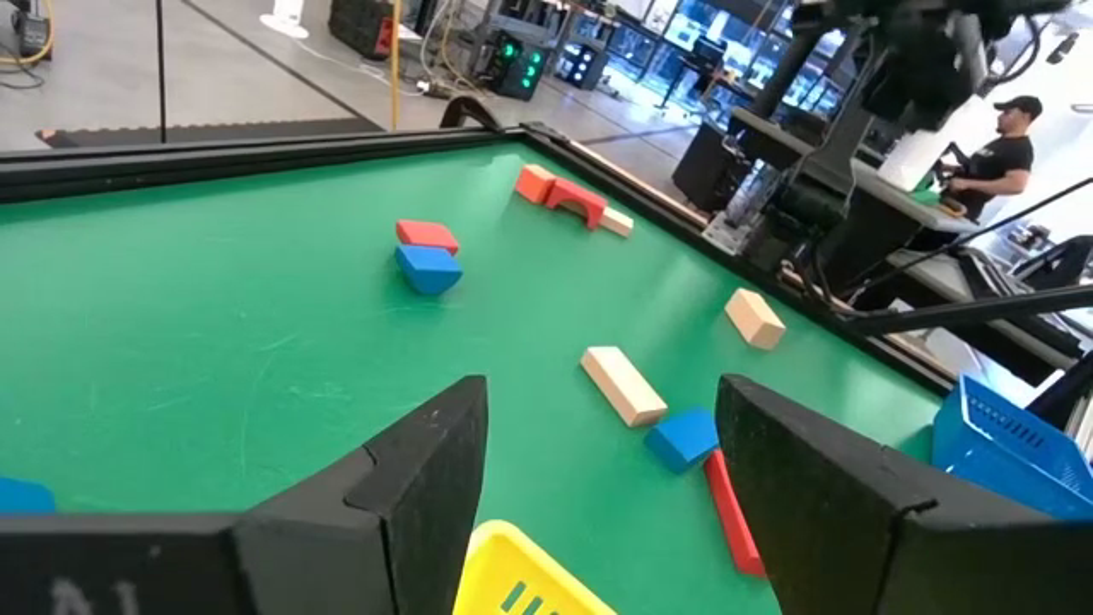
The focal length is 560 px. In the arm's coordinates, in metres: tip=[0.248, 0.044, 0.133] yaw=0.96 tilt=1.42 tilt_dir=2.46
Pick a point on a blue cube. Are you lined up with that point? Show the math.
Blue cube: pixel (680, 441)
Where the gripper would land if lowered vertically: below the image
Offset right in the image ~ 0.130 m
Offset up in the image ~ 0.170 m
Image right, in the arm's axes = (cos(yaw), sin(yaw)) = (cos(0.96), sin(0.96)) = (0.574, 0.819)
Image up, in the arm's axes = (-sin(yaw), cos(yaw)) = (-0.819, 0.574)
Move = offset right * image right + offset up * image up = 0.130 * (0.574, 0.819) + 0.170 * (-0.819, 0.574) = (-0.065, 0.204) m
Target = tip + move = (0.248, 0.044) + (-0.065, 0.204) = (0.183, 0.248) m
Length of the move = sqrt((-0.065)**2 + 0.204**2) = 0.214 m
Lined up (within 0.02 m)? 0.214 >= 0.02, so no
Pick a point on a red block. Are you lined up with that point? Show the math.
Red block: pixel (419, 233)
Where the gripper would land if lowered vertically: below the image
Offset right in the image ~ -0.066 m
Offset up in the image ~ 0.287 m
Image right, in the arm's axes = (cos(yaw), sin(yaw)) = (cos(0.96), sin(0.96)) = (0.574, 0.819)
Image up, in the arm's axes = (-sin(yaw), cos(yaw)) = (-0.819, 0.574)
Move = offset right * image right + offset up * image up = -0.066 * (0.574, 0.819) + 0.287 * (-0.819, 0.574) = (-0.273, 0.111) m
Target = tip + move = (0.248, 0.044) + (-0.273, 0.111) = (-0.025, 0.155) m
Length of the move = sqrt((-0.273)**2 + 0.111**2) = 0.295 m
Lined up (within 0.02 m)? 0.295 >= 0.02, so no
